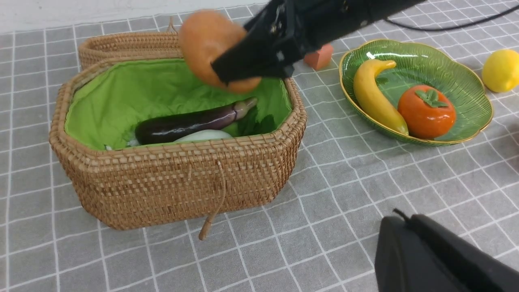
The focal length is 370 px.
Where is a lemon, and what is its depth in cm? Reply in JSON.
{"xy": [500, 70], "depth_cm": 67.7}
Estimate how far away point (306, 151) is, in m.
0.565
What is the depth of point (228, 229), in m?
0.462
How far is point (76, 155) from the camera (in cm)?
36.1
